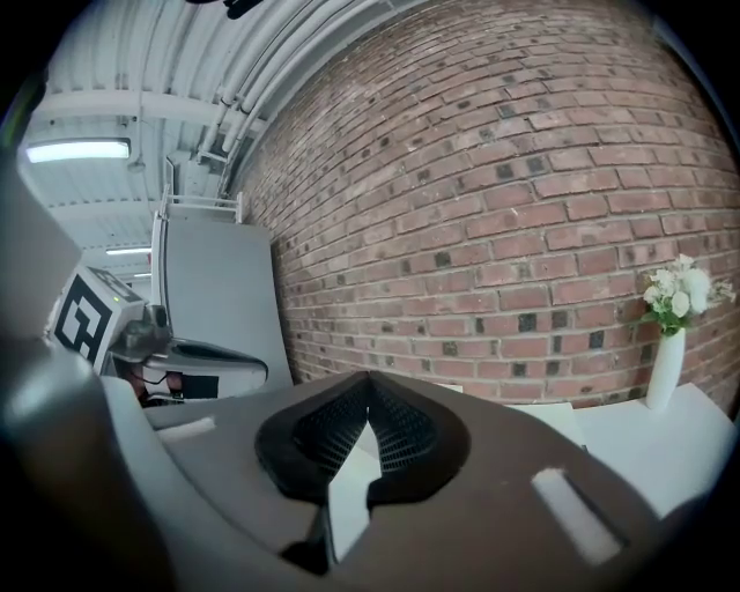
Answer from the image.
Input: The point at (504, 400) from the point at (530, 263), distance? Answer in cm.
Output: approx 35.2 cm
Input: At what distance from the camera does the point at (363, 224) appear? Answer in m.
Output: The camera is 0.552 m from the point at (363, 224).
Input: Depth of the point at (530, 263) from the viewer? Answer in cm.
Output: 30.2 cm.
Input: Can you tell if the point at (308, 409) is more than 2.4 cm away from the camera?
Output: yes
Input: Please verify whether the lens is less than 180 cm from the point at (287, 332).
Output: yes
